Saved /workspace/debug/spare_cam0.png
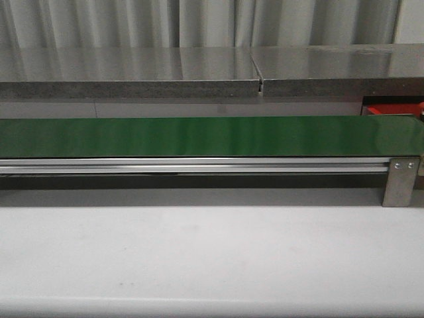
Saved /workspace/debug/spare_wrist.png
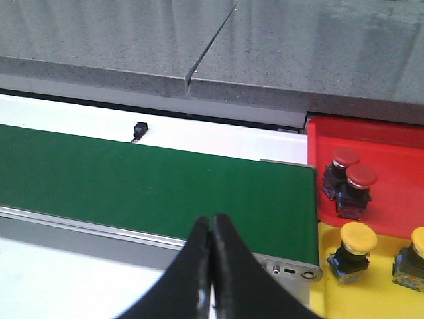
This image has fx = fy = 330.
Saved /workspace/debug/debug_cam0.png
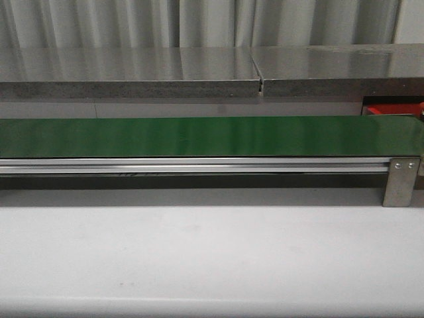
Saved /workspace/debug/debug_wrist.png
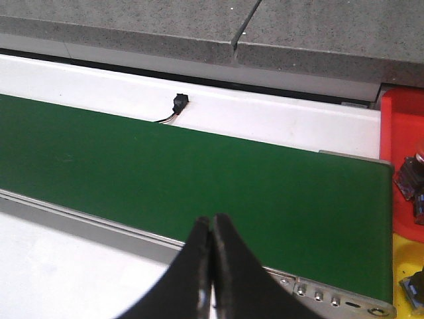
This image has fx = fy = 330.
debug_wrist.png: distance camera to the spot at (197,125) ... 20.7 inches.
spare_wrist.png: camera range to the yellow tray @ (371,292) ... 15.2 inches.
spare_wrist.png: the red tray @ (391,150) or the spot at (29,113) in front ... The red tray @ (391,150).
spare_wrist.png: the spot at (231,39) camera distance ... 29.2 inches.
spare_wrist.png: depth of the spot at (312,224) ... 14.9 inches.
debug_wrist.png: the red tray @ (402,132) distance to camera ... 18.6 inches.
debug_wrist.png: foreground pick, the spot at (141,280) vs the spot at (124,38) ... The spot at (141,280).
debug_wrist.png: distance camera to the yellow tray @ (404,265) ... 13.6 inches.
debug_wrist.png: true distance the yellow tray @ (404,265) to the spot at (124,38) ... 20.7 inches.
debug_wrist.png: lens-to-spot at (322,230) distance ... 12.3 inches.
